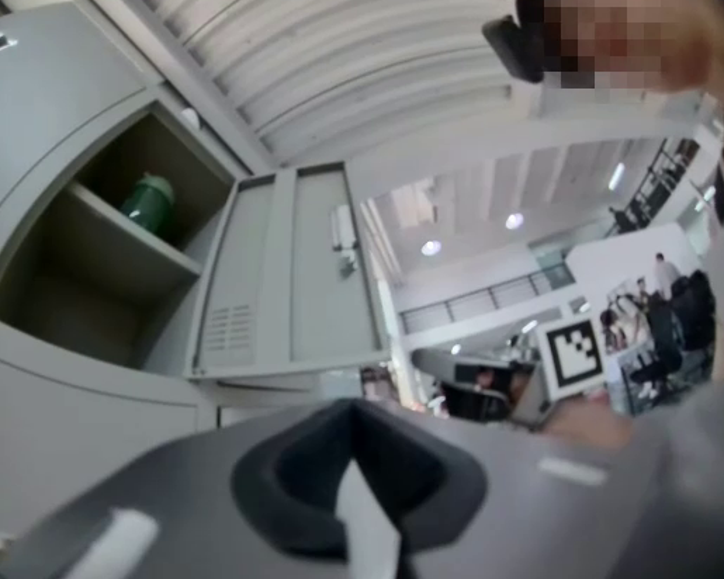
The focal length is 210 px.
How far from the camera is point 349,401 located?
0.343ft

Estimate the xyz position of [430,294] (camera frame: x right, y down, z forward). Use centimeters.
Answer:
(231.6, 16.1, 696.4)

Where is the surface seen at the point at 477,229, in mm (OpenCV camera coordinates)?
(3472, -1802, 5875)

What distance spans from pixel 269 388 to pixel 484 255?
7.849 m

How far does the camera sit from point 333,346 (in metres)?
0.227

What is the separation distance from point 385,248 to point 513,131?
4594mm

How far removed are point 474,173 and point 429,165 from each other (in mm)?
4096

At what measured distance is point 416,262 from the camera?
6.943m

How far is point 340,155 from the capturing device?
138.5 centimetres

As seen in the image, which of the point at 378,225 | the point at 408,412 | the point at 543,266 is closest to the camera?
the point at 408,412

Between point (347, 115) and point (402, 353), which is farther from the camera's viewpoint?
point (402, 353)

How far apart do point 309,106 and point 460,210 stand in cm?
516.5

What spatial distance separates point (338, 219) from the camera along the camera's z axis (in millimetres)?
326

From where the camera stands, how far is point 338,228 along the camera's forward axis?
0.316 meters

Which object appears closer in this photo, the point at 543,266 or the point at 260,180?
the point at 260,180

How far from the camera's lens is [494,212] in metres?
5.278

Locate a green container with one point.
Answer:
(148, 198)

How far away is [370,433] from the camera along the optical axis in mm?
89
